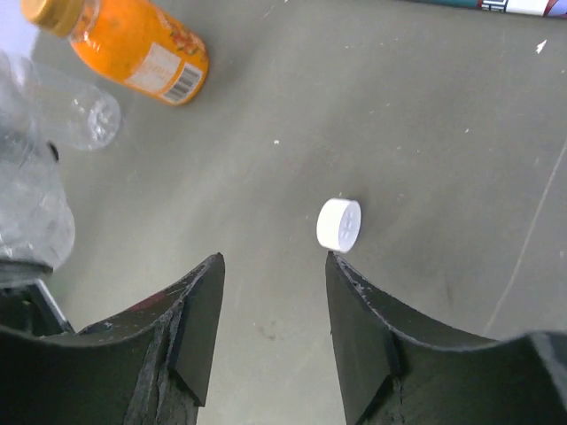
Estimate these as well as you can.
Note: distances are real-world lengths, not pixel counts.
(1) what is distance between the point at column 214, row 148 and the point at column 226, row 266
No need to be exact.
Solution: Approx. 96 mm
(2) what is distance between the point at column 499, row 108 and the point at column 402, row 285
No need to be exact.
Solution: Approx. 110 mm
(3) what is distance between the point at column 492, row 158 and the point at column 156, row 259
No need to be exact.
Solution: Approx. 268 mm
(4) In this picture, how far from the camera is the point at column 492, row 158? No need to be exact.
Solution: Approx. 184 mm
